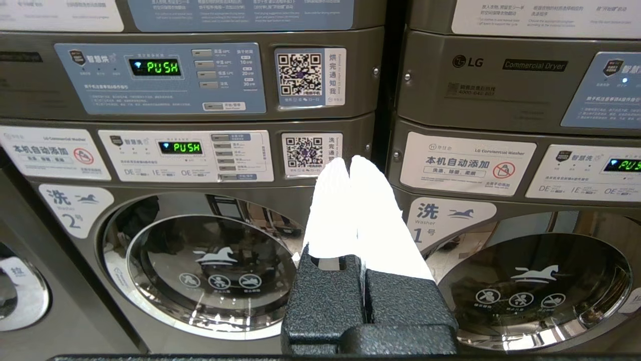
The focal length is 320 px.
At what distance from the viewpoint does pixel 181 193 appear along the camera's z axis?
2.086 feet

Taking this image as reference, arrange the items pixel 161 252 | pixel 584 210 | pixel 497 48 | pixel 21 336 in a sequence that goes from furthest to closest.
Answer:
pixel 21 336
pixel 161 252
pixel 584 210
pixel 497 48

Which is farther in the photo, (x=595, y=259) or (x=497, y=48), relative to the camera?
(x=595, y=259)

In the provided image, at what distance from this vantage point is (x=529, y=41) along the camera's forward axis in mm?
416

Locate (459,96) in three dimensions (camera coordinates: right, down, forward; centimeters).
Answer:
(19.6, -12.3, 47.4)

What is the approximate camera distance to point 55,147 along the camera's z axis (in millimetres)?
567

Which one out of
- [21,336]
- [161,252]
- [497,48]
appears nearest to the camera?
[497,48]

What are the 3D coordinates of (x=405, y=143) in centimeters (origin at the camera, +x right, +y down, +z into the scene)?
(13.7, -6.4, 55.0)

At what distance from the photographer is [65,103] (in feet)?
1.669

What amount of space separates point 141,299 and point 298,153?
0.621 metres

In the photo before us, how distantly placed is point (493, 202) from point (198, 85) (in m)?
0.528

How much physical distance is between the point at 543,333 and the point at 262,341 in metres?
0.765

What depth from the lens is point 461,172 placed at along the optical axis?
55.4cm

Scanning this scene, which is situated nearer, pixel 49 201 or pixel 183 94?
pixel 183 94

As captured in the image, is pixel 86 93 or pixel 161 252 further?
pixel 161 252

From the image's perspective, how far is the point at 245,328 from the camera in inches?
36.26

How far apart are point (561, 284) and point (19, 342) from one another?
1.576 metres

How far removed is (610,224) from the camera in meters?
0.610

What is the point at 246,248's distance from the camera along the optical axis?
2.459 ft

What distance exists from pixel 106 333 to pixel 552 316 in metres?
1.292

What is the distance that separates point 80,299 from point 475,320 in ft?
3.529

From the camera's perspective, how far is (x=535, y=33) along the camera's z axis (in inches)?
16.15

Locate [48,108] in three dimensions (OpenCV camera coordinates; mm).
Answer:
(-435, -116, 516)
